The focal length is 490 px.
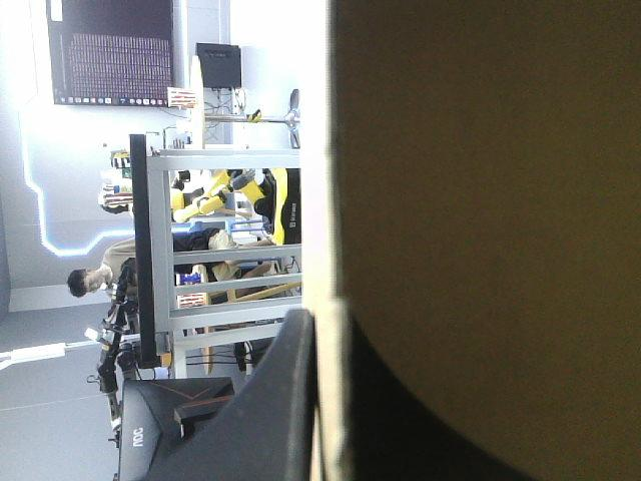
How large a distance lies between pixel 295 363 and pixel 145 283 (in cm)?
193.6

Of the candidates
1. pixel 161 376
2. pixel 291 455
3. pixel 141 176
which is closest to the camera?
pixel 291 455

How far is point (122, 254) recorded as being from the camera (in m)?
4.82

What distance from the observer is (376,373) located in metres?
0.09

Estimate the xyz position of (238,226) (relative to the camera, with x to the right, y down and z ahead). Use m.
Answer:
(-0.797, 0.113, 5.058)

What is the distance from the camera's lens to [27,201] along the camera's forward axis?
5.32m

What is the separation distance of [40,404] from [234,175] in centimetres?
256.5

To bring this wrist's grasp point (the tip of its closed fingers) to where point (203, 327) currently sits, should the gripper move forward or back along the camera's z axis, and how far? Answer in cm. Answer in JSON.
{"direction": "forward", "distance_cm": 228.4}

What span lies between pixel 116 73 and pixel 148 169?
438.6cm

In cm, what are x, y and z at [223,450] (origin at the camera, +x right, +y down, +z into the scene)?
(-1.2, 3.0, 6.4)

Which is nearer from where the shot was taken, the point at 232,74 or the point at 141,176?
the point at 141,176

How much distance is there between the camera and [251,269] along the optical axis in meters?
5.21

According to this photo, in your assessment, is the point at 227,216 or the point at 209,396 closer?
the point at 209,396

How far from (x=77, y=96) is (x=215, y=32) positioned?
1.75m

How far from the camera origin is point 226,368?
127.10 inches

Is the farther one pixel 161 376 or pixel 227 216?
pixel 227 216

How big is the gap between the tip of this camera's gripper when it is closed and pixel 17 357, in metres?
3.52

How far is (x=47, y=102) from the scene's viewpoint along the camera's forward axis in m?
5.36

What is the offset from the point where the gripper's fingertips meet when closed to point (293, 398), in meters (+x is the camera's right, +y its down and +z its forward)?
(-0.005, -0.002, -0.041)

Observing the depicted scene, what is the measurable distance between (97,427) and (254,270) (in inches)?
77.72

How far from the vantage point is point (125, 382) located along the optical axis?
2.13m

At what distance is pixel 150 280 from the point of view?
1.90 metres

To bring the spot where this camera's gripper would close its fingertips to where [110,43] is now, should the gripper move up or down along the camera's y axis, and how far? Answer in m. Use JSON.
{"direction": "up", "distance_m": 1.957}

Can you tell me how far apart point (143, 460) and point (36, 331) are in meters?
3.86

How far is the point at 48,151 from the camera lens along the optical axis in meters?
5.38

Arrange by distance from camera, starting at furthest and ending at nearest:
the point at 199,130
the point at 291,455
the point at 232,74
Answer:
the point at 232,74 → the point at 199,130 → the point at 291,455

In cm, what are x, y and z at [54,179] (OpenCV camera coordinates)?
(-283.9, -39.1, 541.5)
